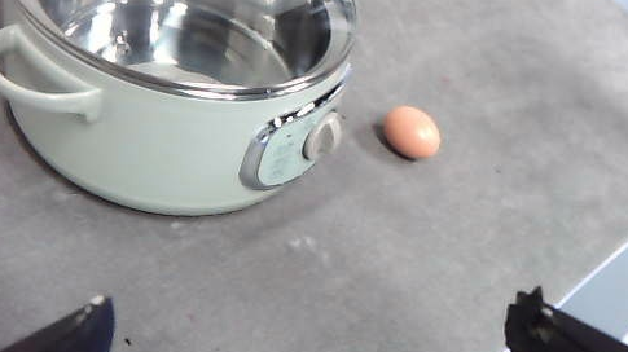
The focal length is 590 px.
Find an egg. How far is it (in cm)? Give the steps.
Pixel: (412, 131)
Opposite edges: (391, 111), (433, 153)
Apparent size = sqrt((433 - 391)**2 + (153 - 111)**2) = 59 px
Real size ~ 5.6 cm
Distance = focal length * real size / apparent size = 590 * 5.6 / 59 = 56.0 cm
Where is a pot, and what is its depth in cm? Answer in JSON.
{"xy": [167, 62], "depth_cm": 52.6}
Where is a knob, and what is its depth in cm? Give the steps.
Pixel: (323, 140)
Opposite edges: (305, 156), (339, 123)
Apparent size = sqrt((339 - 305)**2 + (156 - 123)**2) = 47 px
Real size ~ 3.5 cm
Distance = focal length * real size / apparent size = 590 * 3.5 / 47 = 43.9 cm
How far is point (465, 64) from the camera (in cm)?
69.9
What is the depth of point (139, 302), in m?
0.396
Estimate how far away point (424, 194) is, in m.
0.541
